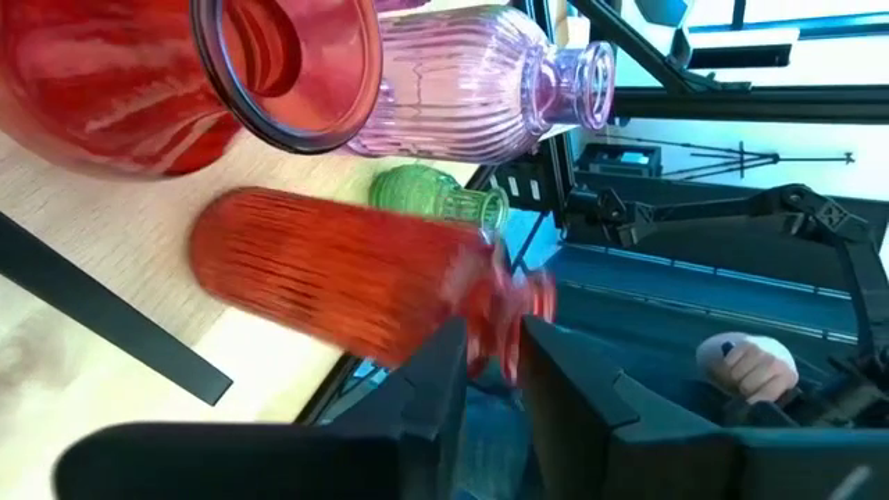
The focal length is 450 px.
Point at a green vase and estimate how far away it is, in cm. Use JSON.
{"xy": [414, 189], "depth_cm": 43.7}
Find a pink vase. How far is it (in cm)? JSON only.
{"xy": [482, 84], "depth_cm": 16.9}
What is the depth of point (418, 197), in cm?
43.4
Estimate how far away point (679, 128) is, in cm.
344.5
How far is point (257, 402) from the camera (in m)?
0.40
